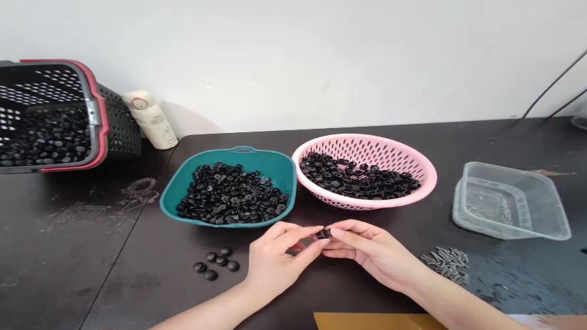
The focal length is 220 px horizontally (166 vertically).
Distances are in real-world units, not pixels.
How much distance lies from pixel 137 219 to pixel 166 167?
0.18 m

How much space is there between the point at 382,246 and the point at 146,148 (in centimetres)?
59.4

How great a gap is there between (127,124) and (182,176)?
25.0 cm

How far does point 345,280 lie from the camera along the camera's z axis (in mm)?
322

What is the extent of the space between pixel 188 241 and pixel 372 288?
0.982ft

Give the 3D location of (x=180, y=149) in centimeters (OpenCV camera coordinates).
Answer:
(-31.1, -5.7, 57.5)

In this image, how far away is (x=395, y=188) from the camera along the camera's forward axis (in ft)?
1.35

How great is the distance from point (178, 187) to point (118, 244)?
0.17 meters

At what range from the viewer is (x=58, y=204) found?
39.2 cm

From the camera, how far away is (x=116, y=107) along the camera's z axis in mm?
432

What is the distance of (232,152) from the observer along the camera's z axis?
0.43 meters

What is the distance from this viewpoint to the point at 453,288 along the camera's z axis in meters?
0.25

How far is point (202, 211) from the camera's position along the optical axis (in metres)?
0.35

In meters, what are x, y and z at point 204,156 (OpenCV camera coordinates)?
(-0.180, -0.023, 0.423)

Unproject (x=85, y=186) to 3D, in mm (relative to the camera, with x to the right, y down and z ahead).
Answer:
(-483, 62, 438)

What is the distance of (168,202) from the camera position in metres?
0.32

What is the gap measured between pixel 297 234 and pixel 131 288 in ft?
0.89

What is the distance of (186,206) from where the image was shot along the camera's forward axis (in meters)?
0.34
